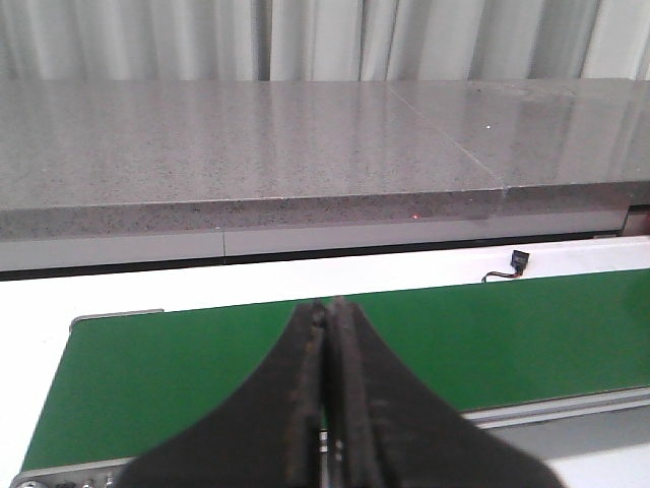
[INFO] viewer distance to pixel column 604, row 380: 0.398 m
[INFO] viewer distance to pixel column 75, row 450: 0.329 m
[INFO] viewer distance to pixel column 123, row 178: 0.646 m
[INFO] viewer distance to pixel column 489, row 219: 0.701 m
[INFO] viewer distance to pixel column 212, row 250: 0.647 m
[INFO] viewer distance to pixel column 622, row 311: 0.475 m
